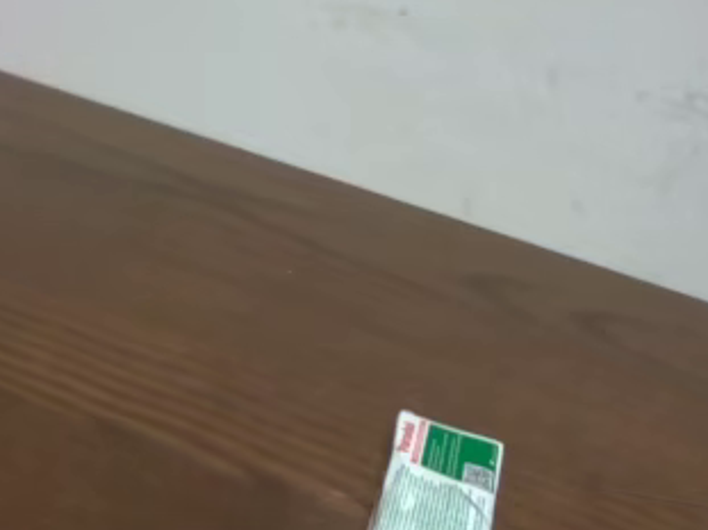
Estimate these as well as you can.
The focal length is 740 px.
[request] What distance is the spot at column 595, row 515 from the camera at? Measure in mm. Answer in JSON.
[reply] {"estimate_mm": 348}
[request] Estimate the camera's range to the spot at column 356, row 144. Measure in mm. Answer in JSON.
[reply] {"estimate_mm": 621}
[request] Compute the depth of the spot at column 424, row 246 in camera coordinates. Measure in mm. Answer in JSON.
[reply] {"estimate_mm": 563}
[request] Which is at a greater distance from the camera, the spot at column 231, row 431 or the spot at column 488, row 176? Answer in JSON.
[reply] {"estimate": "spot at column 488, row 176"}
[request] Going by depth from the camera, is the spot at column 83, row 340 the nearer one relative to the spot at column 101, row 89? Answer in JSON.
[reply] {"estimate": true}
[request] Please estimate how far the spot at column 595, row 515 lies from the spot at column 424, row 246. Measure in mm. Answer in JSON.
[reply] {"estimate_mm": 263}
